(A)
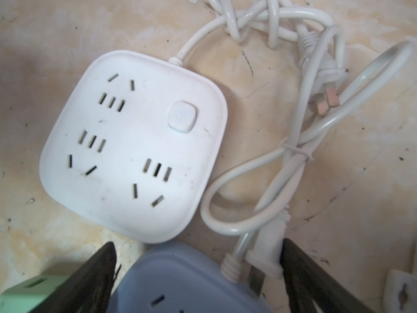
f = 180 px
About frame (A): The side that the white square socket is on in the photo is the left.
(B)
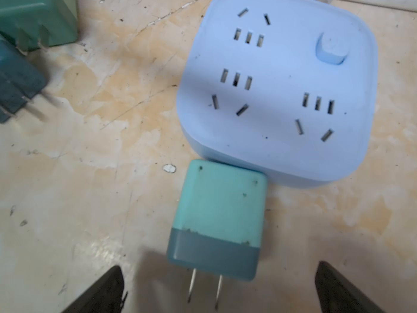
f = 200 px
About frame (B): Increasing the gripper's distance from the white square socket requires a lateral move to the left.
